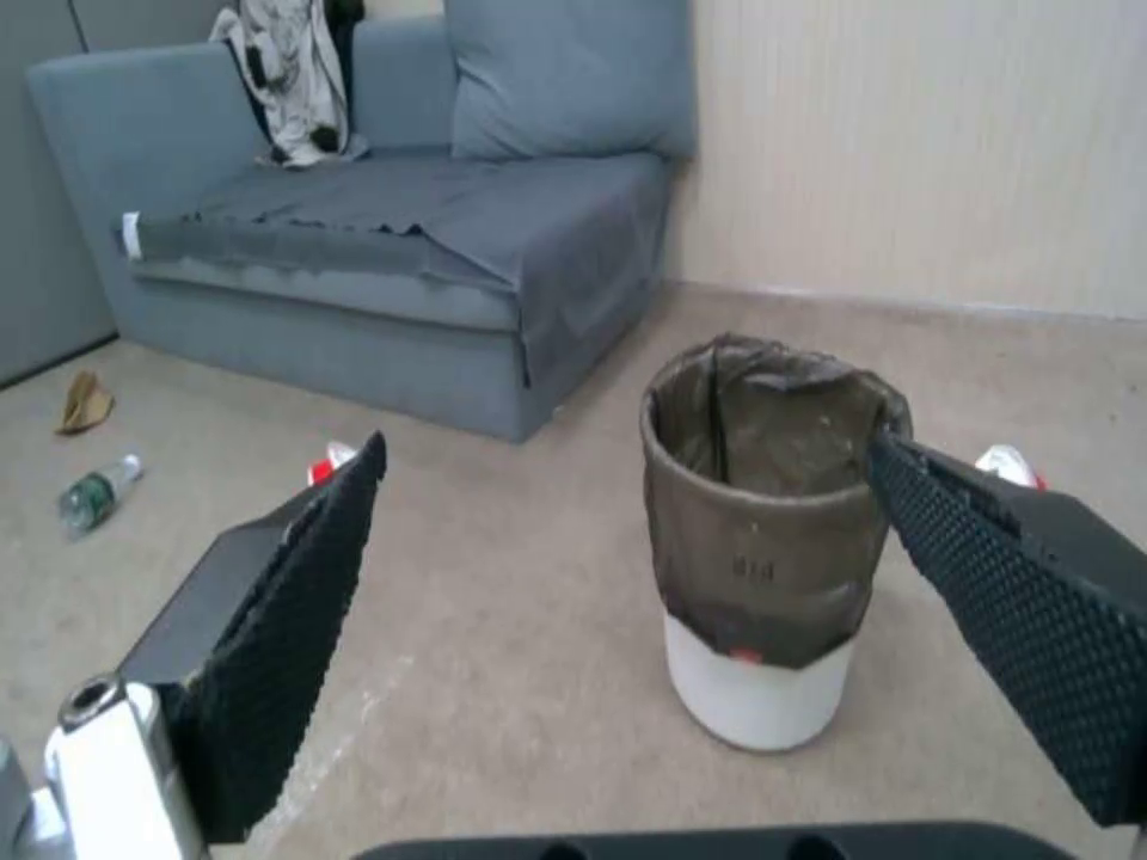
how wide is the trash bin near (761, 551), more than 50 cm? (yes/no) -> No.
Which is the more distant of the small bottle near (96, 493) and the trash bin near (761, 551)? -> The small bottle.
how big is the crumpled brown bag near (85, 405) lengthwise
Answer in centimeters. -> 13.2 cm.
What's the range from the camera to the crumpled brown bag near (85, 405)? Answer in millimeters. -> 1301 mm.
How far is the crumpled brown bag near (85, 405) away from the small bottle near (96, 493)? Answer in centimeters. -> 44.4 cm.
